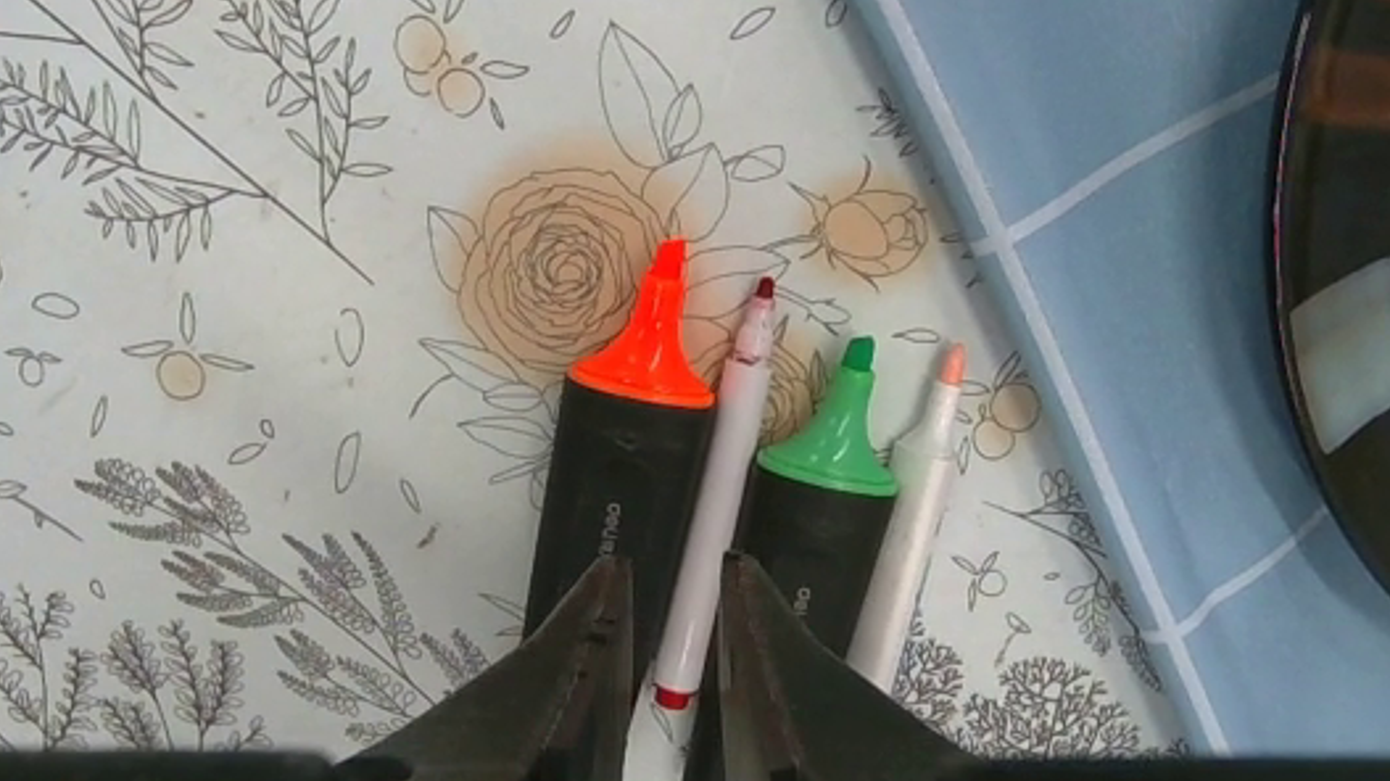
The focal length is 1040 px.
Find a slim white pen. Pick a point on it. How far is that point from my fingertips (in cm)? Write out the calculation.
Where the fingertips would meet: pixel (674, 580), depth ≈ 14.9 cm
Slim white pen: pixel (745, 383), depth ≈ 18.9 cm
Ahead = object depth − fingertip depth = 18.9 − 14.9 = 4.0 cm
Right of the fingertips ≈ 1.2 cm
Down from the fingertips ≈ -3.1 cm
Distance = √(ahead² + right² + down²) = √(4.0² + 1.2² + (-3.1)²) = 5.2 cm
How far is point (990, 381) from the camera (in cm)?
20.0
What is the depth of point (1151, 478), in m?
0.190
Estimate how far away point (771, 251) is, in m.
0.193
